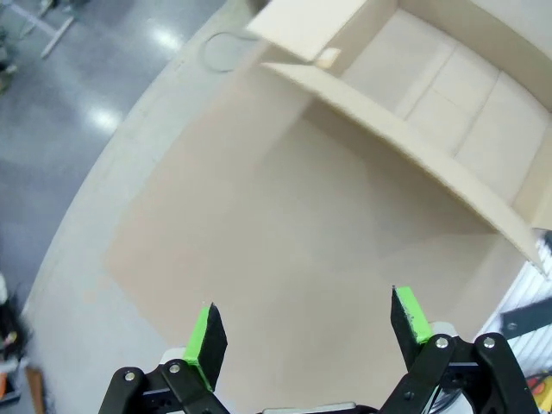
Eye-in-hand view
Query: Okay, how far behind the box at (448, 96) does the surface at (28, 319) sit (m)?
Result: 1.31
Query: Let me know the depth of the surface at (203, 18). In m, please.
Result: 1.65
Query: At what distance from the camera does the surface at (60, 179) appear (m)?
Result: 1.78
